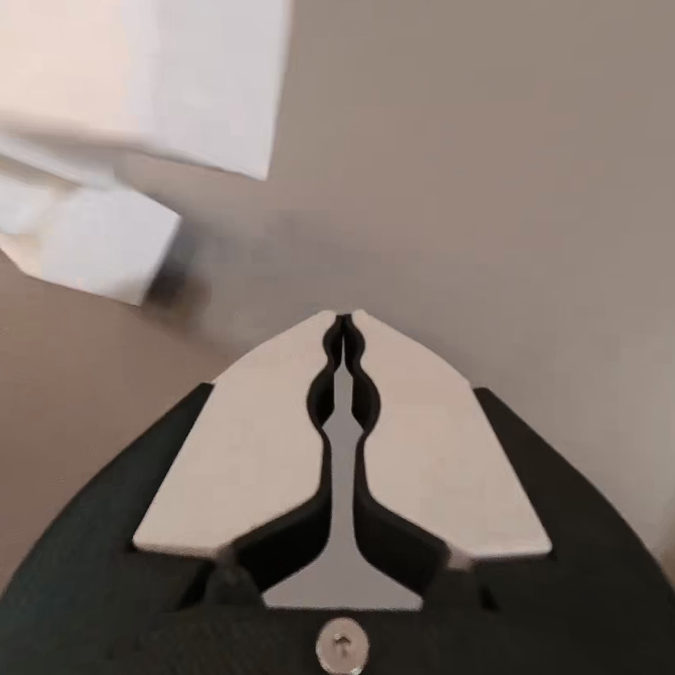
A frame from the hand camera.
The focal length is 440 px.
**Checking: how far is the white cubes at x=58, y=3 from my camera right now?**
roughly 82 mm

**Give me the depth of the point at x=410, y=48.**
roughly 210 mm

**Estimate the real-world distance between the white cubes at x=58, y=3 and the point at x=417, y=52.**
roughly 171 mm

